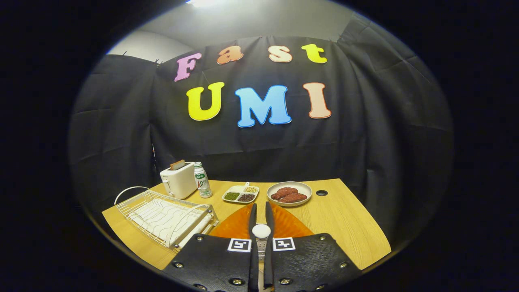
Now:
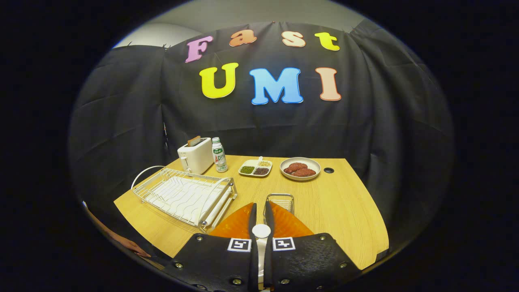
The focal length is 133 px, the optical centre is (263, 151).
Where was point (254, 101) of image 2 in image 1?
[240, 124]
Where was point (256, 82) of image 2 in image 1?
[242, 103]
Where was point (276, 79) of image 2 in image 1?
[263, 99]
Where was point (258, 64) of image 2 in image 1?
[244, 83]
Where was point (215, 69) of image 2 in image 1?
[201, 89]
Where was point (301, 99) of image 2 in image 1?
[289, 120]
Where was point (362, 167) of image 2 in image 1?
[358, 184]
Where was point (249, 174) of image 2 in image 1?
[233, 201]
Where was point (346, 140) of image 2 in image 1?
[339, 158]
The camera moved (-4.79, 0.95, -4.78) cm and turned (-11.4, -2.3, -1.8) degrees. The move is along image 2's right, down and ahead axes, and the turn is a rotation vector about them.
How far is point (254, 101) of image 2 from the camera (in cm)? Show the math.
Match in image 1: (240, 124)
Lens distortion: too large to triangulate
Depth by eye ≈ 81.6 cm
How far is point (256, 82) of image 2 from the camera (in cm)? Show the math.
Match in image 1: (242, 103)
Lens distortion: too large to triangulate
Depth by eye ≈ 76.3 cm
